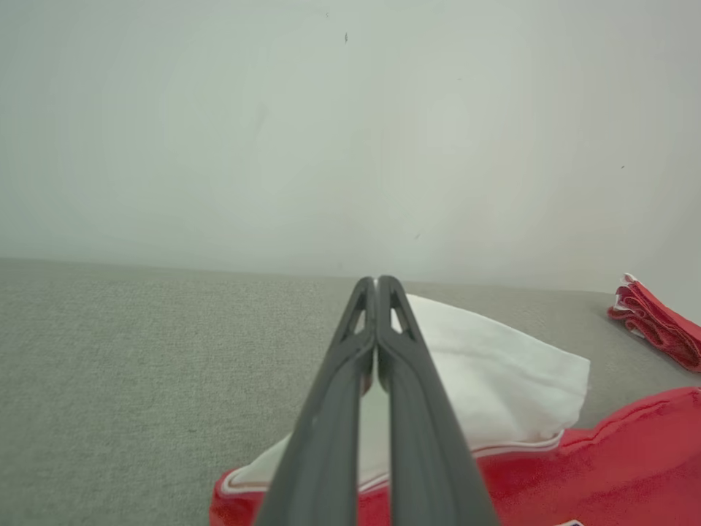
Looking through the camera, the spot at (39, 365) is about 7.6 in away.
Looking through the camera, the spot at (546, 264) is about 26.1 in away.
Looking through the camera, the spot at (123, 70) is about 14.7 in away.
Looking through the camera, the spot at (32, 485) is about 5.6 in away.
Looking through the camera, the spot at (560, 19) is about 18.4 in away.
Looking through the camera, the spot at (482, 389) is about 5.7 in away.
